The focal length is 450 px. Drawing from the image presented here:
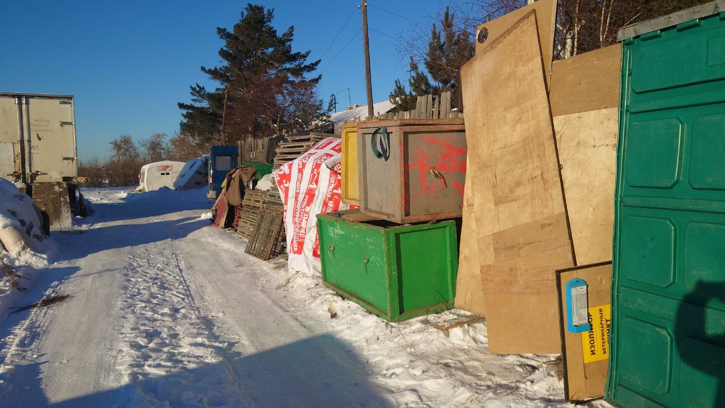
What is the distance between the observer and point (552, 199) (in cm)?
358

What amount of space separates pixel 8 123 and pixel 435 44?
1133 centimetres

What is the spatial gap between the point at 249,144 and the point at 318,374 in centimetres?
1707

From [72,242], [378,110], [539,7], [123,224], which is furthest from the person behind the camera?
[378,110]

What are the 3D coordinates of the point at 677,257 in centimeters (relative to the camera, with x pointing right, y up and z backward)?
(171, -29, -242)

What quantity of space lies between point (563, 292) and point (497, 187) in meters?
1.29

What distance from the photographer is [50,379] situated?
394 centimetres

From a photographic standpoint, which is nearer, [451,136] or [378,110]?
[451,136]

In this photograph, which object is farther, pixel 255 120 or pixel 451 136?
pixel 255 120

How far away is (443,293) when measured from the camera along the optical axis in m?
4.95

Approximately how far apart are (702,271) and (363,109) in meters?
41.3

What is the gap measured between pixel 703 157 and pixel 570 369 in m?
1.56

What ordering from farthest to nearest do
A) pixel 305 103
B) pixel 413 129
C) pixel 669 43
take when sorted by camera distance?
1. pixel 305 103
2. pixel 413 129
3. pixel 669 43

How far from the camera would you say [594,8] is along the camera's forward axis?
640cm

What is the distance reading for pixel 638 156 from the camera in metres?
2.61

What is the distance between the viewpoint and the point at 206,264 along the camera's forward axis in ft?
27.8

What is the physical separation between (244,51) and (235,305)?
2510 cm

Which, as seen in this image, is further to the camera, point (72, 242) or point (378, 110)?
point (378, 110)

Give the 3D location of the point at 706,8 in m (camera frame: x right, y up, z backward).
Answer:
(1.74, 0.99, -2.25)

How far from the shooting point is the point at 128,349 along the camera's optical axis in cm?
453

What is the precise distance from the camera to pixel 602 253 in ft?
10.9

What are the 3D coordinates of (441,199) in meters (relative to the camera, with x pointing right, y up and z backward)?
(0.86, 0.05, -4.84)

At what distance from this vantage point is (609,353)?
289cm
